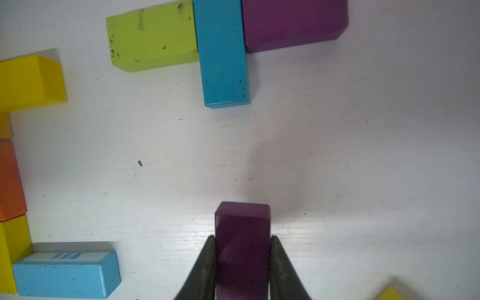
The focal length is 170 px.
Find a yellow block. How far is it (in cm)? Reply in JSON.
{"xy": [44, 83], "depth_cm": 12.0}
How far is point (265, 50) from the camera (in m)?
0.11
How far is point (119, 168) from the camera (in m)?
0.13
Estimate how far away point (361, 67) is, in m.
0.11
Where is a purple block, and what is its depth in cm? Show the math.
Location: (242, 220)
Edges: (216, 250), (269, 250)
Size in pixels = 269 - 216 = 53 px
True size ≈ 2.6 cm
Depth = focal length × true size / size in pixels = 170 × 2.6 / 53 = 8.3 cm
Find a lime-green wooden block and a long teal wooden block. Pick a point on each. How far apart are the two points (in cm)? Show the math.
Lime-green wooden block: pixel (152, 38), depth ≈ 10.9 cm
Long teal wooden block: pixel (219, 24), depth ≈ 10.5 cm
Gap across the image ≈ 4.4 cm
Depth gap = 10.9 - 10.5 = 0.4 cm
Total distance = √(gap across the image² + depth gap²) = √(4.4² + 0.4²) = 4.4 cm
